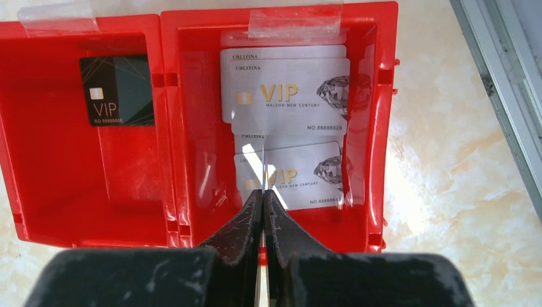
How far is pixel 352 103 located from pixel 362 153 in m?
0.044

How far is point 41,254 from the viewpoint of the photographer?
29.4 centimetres

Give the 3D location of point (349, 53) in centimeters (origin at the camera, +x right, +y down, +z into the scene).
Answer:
(5.4, -7.1, 19.1)

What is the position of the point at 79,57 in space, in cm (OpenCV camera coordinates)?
(-14.8, -7.6, 21.1)

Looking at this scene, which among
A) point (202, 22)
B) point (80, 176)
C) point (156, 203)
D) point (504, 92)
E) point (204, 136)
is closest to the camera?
point (202, 22)

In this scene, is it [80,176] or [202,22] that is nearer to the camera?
[202,22]

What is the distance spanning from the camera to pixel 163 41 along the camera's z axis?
146mm

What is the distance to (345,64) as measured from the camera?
0.194 m

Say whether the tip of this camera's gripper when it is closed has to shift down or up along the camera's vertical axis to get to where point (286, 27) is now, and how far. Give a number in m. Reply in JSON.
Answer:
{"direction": "up", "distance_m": 0.084}

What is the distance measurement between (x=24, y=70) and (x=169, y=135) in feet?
0.378

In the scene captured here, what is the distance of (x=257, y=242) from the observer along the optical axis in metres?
0.084

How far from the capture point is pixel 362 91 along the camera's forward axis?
16.4 cm

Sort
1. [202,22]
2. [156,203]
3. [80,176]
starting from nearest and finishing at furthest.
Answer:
[202,22] < [80,176] < [156,203]

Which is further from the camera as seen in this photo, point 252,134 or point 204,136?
point 252,134

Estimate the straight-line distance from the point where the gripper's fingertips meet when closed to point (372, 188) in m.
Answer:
0.060

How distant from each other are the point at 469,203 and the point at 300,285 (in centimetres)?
24.8

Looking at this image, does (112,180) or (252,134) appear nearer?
(252,134)

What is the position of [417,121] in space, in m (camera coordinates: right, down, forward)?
(0.114, -0.027, 0.214)

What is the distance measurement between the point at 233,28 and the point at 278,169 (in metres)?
0.118

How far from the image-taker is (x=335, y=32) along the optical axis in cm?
13.7

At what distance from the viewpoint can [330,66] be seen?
7.68 inches

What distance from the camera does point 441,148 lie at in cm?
21.5

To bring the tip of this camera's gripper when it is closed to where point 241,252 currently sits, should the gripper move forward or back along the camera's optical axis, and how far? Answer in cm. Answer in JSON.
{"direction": "back", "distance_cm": 8.1}

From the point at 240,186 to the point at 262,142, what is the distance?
4.5 centimetres

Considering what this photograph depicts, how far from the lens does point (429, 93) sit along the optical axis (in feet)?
0.682

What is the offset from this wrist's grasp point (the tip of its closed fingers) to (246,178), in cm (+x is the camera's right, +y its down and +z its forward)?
(-1.7, -0.1, 8.6)

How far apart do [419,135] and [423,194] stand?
0.049 meters
